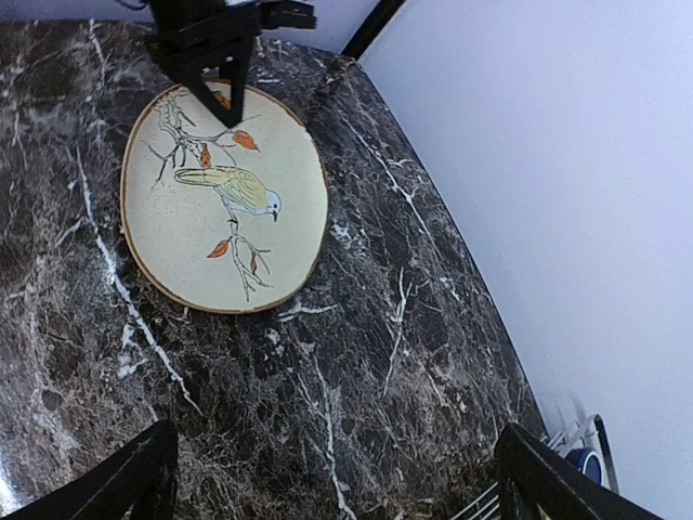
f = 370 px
Input: Point to a plate.
Output: <222, 196>
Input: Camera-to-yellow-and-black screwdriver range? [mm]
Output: I can't answer that: there isn't a yellow-and-black screwdriver in the photo.
Input: What depth does the camera see the spot at <369, 139> at? [mm]
Output: 568 millimetres.
Input: Which one is less deep in the scene, the spot at <390, 237> or the spot at <409, 447>?
Output: The spot at <409, 447>.
